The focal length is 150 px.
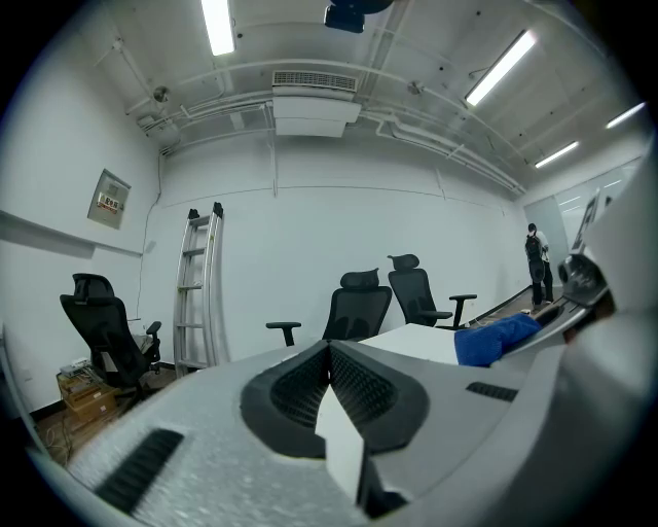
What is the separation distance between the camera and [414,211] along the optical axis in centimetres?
204.9

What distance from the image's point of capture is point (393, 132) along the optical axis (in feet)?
5.54

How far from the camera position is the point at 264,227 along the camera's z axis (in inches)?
66.78

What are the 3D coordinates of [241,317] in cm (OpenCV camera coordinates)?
(-96.2, 60.9, 150.4)

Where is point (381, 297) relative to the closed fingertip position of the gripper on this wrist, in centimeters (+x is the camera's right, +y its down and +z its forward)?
(35.5, 19.5, 90.6)

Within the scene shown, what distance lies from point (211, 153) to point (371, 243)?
2.70m

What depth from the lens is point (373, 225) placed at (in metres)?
1.91

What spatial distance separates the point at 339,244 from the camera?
1802mm

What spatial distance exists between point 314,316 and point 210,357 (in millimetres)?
1097

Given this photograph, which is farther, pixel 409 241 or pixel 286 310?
pixel 409 241

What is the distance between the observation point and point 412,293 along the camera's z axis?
1.26m

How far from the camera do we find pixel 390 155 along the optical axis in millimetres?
2164

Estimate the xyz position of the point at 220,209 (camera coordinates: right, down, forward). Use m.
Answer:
(-1.268, -0.614, 1.537)

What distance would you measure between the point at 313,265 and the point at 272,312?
0.68 metres

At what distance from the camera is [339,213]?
6.117ft

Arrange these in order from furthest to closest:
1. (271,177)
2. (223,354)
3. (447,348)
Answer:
(271,177), (223,354), (447,348)

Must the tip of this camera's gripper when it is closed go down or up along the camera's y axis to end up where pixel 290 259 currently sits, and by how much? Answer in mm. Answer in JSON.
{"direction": "up", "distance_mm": 77}

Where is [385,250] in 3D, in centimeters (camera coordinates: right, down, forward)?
(70.3, -14.3, 187.6)

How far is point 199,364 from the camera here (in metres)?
1.17

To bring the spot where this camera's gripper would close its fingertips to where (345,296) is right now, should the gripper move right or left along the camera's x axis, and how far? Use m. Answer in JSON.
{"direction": "right", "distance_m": 0.133}

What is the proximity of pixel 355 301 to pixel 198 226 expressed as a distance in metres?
1.99

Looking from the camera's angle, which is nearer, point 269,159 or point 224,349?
point 224,349

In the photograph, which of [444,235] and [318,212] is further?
[444,235]

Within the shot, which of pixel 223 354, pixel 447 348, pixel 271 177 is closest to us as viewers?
pixel 447 348

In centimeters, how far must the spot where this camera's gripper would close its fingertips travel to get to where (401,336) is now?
53.3

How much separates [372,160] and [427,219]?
1.24m

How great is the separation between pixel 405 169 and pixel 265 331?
3.07 m
